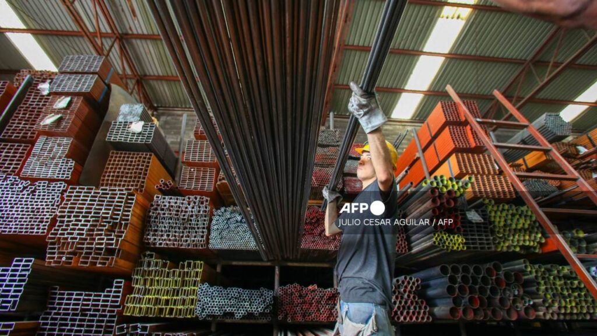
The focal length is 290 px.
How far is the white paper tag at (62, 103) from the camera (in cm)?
488.3
